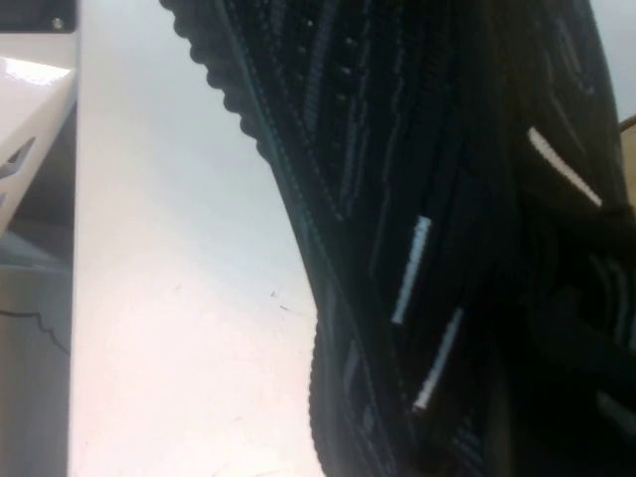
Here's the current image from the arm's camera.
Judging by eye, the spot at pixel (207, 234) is 39.6 cm from the camera.
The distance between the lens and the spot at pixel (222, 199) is 40.3 cm.
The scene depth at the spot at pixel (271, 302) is 39.0 cm.
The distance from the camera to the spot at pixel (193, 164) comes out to 40.7 cm.
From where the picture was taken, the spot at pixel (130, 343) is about 37.5 cm away.
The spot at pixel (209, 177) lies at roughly 40.6 cm from the camera.
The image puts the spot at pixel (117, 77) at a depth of 41.4 cm.
